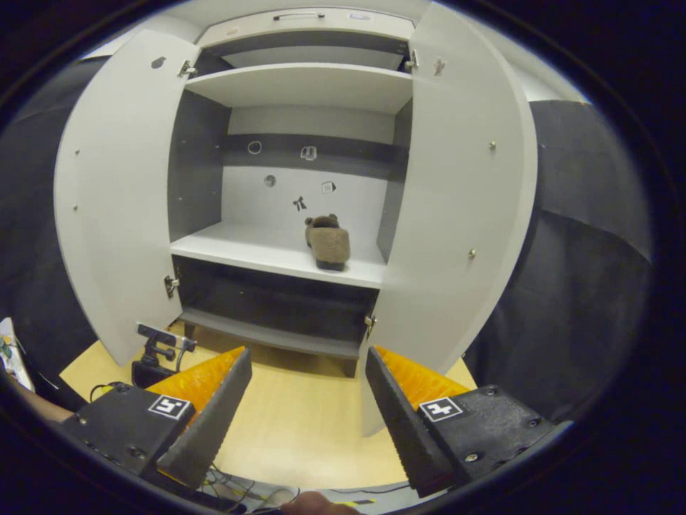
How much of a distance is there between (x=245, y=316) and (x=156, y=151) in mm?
493

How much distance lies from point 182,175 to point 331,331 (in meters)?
0.570

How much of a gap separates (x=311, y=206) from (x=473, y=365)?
1.337 m

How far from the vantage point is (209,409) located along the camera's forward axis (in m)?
0.063

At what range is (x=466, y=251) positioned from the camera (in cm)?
17.7

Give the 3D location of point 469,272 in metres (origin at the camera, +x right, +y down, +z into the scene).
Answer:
(0.105, 0.013, 0.169)

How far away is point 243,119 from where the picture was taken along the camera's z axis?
0.533m

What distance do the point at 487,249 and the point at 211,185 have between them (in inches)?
26.37

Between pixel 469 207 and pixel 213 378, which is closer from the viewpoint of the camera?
pixel 213 378

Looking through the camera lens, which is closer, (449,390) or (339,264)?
(449,390)

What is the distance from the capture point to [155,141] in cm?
26.6

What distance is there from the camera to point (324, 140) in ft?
1.878

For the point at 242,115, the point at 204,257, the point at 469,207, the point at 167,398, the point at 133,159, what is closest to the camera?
the point at 167,398

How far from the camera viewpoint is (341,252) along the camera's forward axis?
0.437 m

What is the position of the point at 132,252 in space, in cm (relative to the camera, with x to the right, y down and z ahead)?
(-37.7, -1.3, 28.5)

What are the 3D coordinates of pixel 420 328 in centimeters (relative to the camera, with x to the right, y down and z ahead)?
(8.8, 8.7, 23.3)

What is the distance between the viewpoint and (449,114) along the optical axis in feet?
0.627

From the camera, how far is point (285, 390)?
1.464ft

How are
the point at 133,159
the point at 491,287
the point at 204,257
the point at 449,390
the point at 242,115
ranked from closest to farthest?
the point at 449,390 → the point at 491,287 → the point at 133,159 → the point at 204,257 → the point at 242,115

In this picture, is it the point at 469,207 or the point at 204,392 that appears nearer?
the point at 204,392

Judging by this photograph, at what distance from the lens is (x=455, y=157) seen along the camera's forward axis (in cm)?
19.4

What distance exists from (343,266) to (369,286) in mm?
71

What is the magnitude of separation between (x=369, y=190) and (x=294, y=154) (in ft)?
0.798
